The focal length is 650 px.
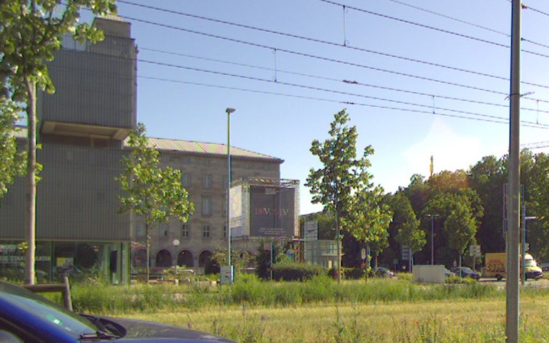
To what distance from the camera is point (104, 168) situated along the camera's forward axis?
37060 mm

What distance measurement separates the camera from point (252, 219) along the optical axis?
5704cm

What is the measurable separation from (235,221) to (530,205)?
34.8 m

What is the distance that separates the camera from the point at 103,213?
3672cm

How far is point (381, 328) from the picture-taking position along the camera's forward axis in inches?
439

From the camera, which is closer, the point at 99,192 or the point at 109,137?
the point at 99,192

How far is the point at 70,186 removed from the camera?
119 feet

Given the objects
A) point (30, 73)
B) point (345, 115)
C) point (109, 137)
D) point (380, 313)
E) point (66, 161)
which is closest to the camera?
point (30, 73)

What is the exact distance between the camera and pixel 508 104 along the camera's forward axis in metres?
8.56

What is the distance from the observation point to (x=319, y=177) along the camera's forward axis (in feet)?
69.4

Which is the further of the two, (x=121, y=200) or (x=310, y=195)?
(x=121, y=200)

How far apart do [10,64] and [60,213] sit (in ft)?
99.7

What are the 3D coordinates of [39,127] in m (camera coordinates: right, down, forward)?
(-13.20, -2.28, 39.34)

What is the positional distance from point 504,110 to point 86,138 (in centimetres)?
3465

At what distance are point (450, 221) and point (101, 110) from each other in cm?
2928

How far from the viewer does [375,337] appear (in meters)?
10.1

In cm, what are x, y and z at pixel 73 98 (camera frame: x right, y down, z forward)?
(-1058, -360, 3693)

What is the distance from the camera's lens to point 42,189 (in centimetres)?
3579

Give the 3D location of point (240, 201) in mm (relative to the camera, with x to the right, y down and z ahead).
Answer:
(-3105, 2838, 62483)

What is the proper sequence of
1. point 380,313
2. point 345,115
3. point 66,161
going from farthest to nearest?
point 66,161 → point 345,115 → point 380,313

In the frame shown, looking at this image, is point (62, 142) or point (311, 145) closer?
point (311, 145)

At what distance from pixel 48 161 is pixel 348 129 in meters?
20.9

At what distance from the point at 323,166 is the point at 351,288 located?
3.99 m
